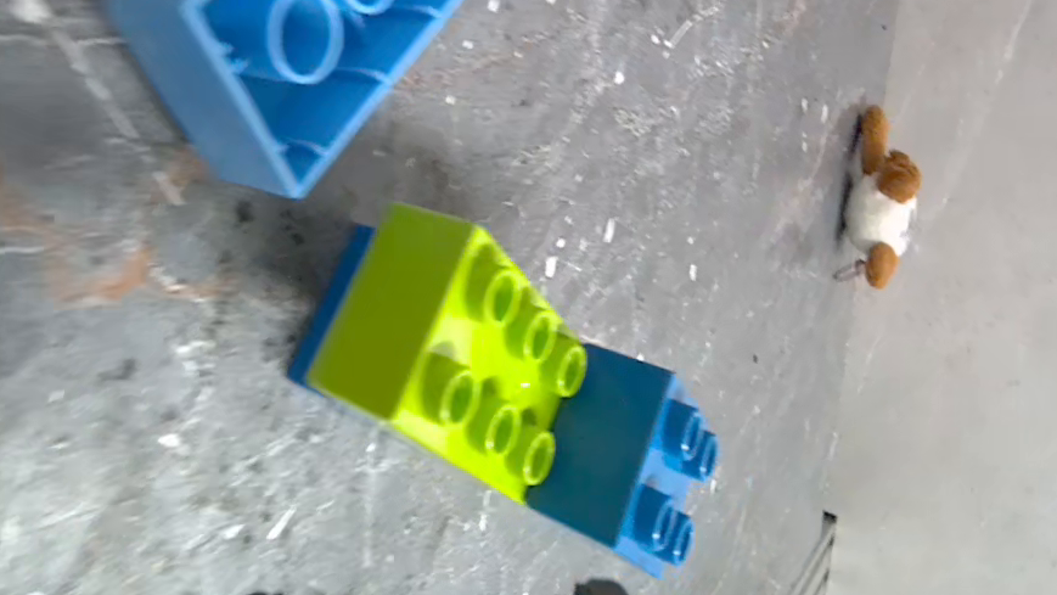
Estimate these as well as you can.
Suppose the small blue brick located at (x=631, y=433) stays put and the chunky blue plastic brick located at (x=291, y=3) is blown away from it. Would the chunky blue plastic brick located at (x=291, y=3) drift to the right in the photo?
a) no b) yes
Answer: a
With x increasing to the right across the image, is the x-coordinate of the small blue brick located at (x=631, y=433) greater than that of the chunky blue plastic brick located at (x=291, y=3)?
a) yes b) no
Answer: a
